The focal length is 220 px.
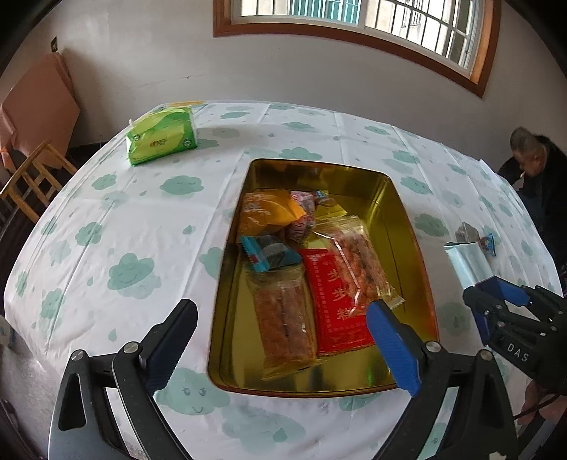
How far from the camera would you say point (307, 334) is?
0.162m

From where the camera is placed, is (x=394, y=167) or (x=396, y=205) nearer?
(x=396, y=205)

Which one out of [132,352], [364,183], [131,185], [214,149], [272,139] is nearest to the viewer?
[132,352]

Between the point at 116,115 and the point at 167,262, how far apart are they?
1840mm

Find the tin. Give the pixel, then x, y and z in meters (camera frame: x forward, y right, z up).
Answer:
(397, 219), at (0.223, 0.131, 0.024)

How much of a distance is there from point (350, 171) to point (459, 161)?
0.470 meters

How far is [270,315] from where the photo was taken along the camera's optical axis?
0.171 metres

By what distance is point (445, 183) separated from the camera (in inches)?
13.60

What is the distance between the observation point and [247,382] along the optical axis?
0.495ft

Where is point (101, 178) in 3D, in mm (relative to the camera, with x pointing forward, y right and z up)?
(302, -348, 120)

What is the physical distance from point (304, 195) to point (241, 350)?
168 mm

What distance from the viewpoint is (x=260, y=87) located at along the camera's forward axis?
0.983 meters

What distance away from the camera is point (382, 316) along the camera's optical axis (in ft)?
0.308

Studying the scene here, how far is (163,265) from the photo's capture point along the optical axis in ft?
0.694

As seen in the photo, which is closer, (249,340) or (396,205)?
(249,340)

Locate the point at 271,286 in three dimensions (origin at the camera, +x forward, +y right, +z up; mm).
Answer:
(187, -9, -40)

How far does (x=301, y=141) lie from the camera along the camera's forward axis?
0.373m

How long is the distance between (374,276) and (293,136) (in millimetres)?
314
